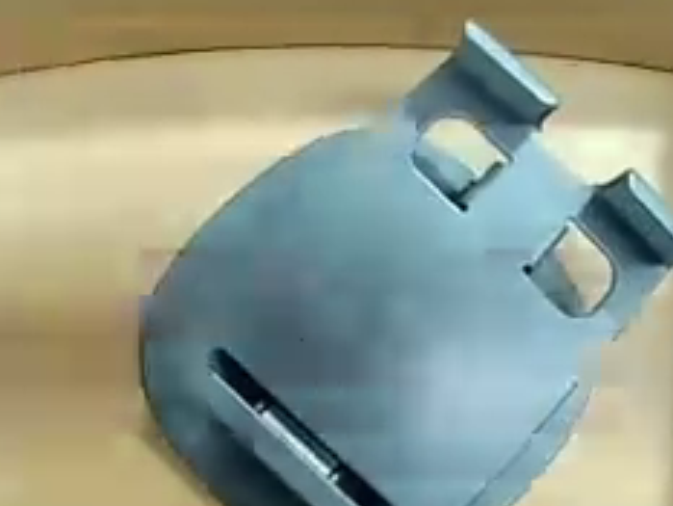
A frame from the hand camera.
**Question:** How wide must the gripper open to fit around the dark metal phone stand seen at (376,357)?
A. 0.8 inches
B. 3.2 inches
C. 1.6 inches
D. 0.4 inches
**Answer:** B

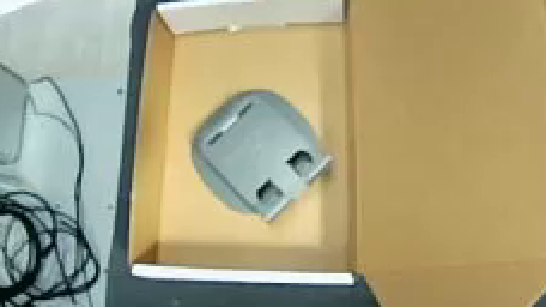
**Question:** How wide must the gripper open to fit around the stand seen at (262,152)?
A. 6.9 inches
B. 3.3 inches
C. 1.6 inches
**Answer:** B

